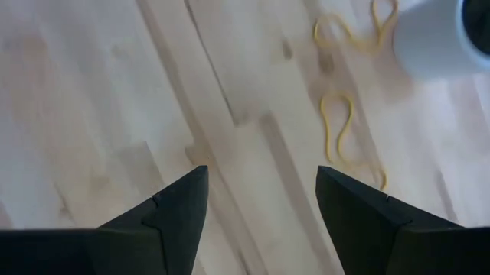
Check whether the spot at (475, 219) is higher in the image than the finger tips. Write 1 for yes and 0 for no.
0
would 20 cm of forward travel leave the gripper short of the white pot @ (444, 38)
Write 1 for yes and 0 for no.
0
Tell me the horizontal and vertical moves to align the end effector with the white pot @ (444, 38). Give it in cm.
right 17.9 cm, up 6.1 cm
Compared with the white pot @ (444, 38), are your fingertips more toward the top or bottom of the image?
bottom
